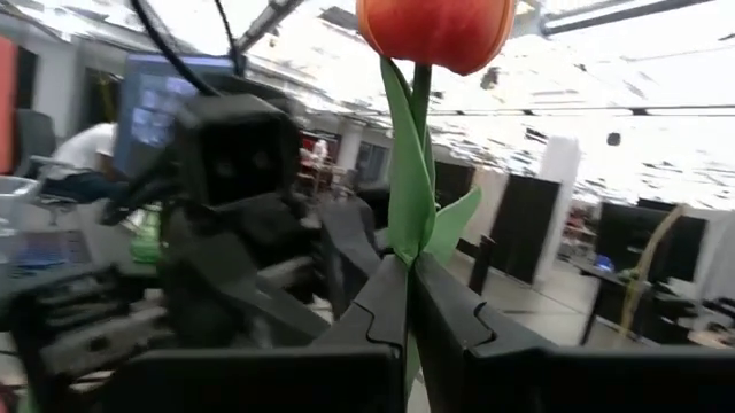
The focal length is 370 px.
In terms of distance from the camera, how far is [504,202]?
553.7 cm

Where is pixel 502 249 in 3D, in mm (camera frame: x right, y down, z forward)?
(1951, 628, 5577)

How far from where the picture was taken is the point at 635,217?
102.82 inches

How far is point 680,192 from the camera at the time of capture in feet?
12.873

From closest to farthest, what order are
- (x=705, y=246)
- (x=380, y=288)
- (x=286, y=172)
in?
(x=380, y=288) → (x=286, y=172) → (x=705, y=246)

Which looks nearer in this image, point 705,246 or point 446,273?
point 446,273

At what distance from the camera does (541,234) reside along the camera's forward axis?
531.9 centimetres

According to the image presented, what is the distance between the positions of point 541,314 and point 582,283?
1.016m

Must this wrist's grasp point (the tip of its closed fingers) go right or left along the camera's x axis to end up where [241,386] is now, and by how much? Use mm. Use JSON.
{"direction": "left", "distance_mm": 23}

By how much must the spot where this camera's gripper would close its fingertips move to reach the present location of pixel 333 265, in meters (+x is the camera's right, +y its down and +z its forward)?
(-0.028, 0.007, 0.053)

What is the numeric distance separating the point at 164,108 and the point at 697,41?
3942 mm

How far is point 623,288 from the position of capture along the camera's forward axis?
2538 mm

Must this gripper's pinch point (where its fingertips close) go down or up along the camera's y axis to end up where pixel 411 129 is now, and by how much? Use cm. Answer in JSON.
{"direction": "up", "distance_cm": 3.8}

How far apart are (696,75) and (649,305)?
2.273 meters

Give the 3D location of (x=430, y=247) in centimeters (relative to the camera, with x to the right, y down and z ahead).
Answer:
(1.6, 1.1, 10.5)

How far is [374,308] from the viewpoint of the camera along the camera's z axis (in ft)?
0.231

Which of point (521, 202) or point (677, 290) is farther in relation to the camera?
point (521, 202)

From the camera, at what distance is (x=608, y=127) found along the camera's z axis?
4.398m

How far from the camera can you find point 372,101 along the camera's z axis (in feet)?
17.451

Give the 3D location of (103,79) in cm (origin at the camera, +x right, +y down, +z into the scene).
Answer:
(-317.6, -151.4, 431.1)

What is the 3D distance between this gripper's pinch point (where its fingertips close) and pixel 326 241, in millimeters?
67

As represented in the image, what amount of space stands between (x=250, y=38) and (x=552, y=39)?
2850 millimetres

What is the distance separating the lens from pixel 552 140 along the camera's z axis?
4895mm

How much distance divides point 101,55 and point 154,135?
4.361 meters

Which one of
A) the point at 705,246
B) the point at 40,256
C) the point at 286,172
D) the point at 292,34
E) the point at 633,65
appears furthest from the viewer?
the point at 292,34

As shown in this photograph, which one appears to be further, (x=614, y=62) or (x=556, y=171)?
(x=556, y=171)

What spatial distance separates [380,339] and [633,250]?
10.513 feet
